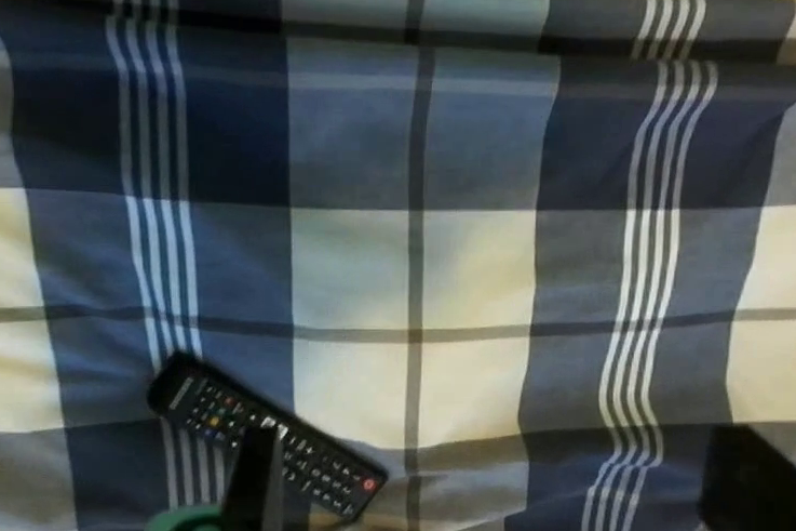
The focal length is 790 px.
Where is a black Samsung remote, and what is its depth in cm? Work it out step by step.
Location: (196, 396)
Opposite edges: (157, 375), (372, 496)
Apparent size = √((372 - 157)² + (496 - 375)²) = 247 px
Physical size ≈ 16.8 cm
Depth = focal length · physical size / apparent size = 790 · 16.8 / 247 = 53.7 cm
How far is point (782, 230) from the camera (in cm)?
54.0
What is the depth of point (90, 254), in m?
0.482
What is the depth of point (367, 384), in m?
0.519
